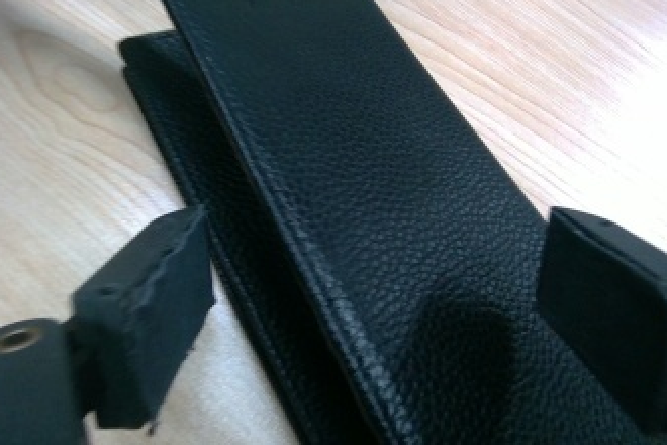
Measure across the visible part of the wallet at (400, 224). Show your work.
Physical span ≈ 8.5 cm
Edge pixels: (252, 341), (489, 155)
Span in the image = √((489 - 252)² + (341 - 155)²) = 301 px
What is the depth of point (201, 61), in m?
0.098
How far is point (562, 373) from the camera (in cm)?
9.1
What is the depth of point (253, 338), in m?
0.115
